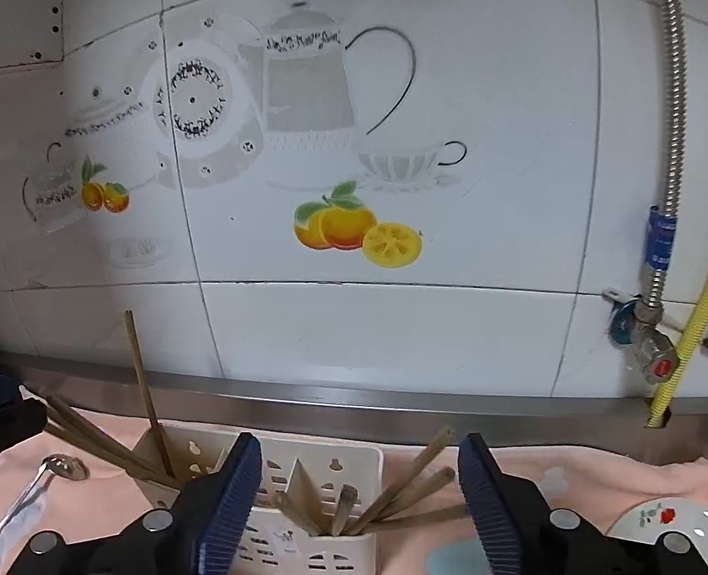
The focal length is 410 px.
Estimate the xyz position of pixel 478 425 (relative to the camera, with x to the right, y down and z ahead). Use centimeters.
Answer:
(11.5, 12.4, 34.8)

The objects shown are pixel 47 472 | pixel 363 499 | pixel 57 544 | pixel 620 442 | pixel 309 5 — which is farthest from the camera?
pixel 47 472

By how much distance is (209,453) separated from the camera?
0.31m

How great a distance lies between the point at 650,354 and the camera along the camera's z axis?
240mm

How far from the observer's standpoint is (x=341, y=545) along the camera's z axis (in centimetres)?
24.9

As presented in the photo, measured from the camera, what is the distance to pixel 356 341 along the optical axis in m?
0.36

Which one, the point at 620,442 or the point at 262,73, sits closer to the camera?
the point at 262,73

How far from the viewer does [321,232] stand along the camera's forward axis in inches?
12.68

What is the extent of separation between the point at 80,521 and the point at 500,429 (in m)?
0.47

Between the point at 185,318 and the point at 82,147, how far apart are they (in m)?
0.20

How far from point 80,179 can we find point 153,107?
11.7 centimetres

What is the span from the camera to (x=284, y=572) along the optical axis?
10.93 inches

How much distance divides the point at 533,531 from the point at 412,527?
332mm

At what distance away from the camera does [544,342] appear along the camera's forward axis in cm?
32.8

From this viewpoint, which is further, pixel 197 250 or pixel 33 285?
pixel 33 285

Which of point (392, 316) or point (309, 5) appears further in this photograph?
point (392, 316)

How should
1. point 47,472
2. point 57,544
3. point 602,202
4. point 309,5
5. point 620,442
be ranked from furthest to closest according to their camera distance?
point 47,472, point 620,442, point 602,202, point 309,5, point 57,544

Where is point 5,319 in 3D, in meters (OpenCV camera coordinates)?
(-0.518, 0.028, 0.448)

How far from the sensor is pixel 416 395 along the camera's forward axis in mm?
369

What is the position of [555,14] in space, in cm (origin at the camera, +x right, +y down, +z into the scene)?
(13.8, -19.8, 21.6)

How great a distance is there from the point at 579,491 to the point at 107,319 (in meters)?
0.55

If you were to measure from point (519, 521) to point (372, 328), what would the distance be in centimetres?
27.8

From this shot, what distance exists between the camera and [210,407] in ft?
1.29
